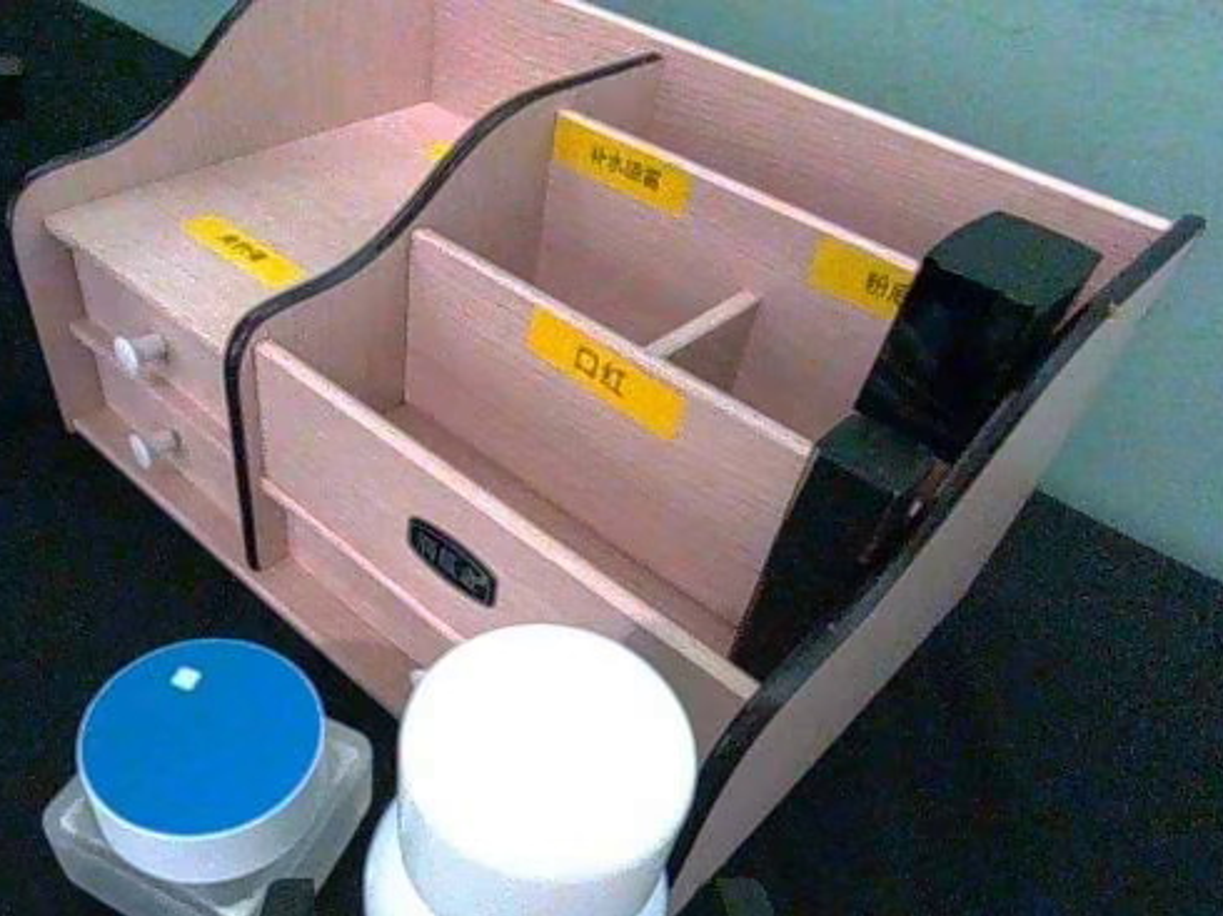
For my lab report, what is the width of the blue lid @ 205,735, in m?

0.052 m

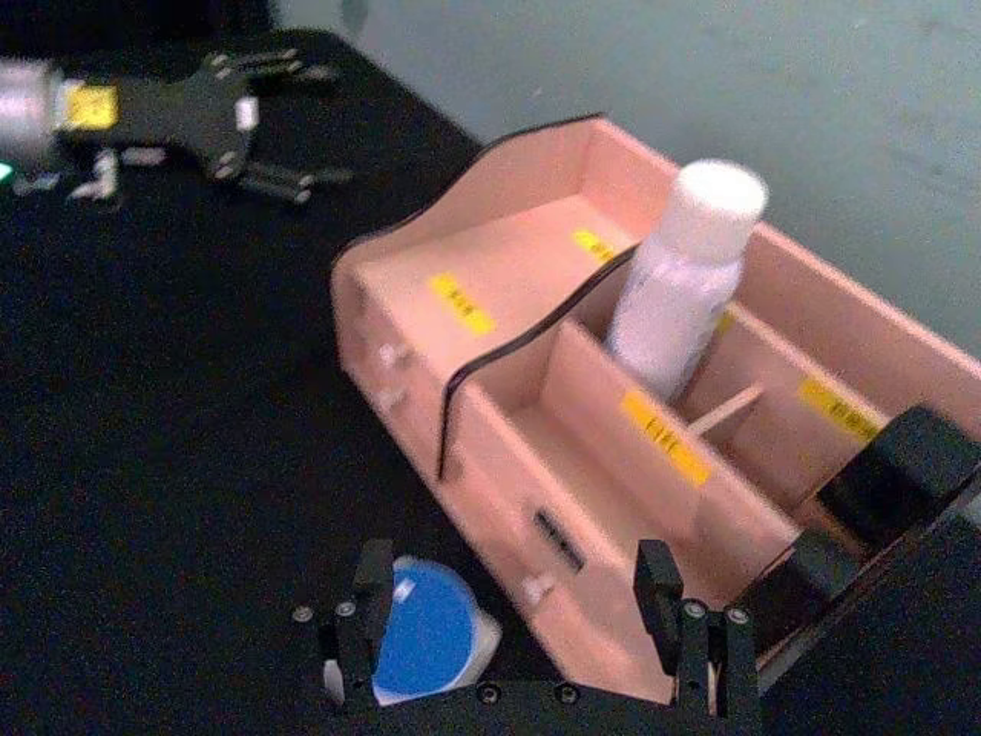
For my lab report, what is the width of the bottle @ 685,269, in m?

0.042 m

